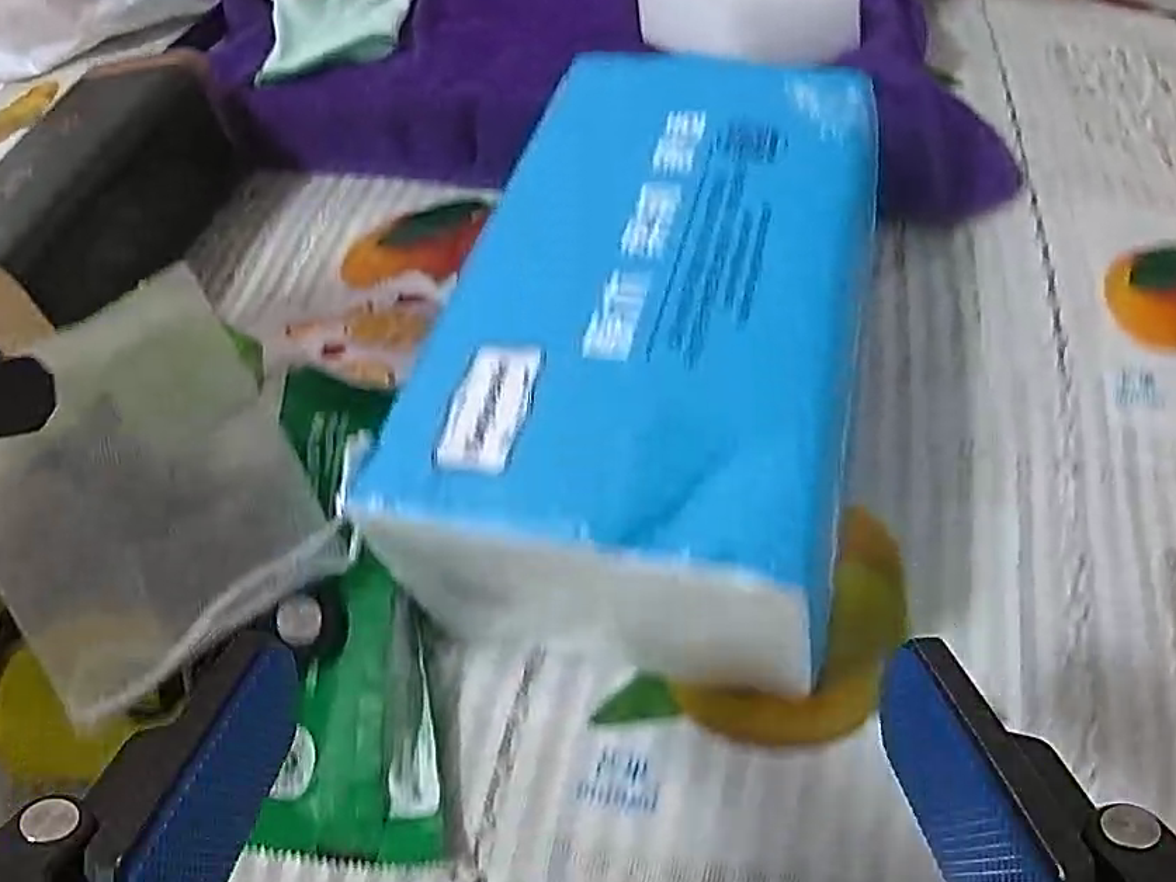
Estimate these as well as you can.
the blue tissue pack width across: 8 cm
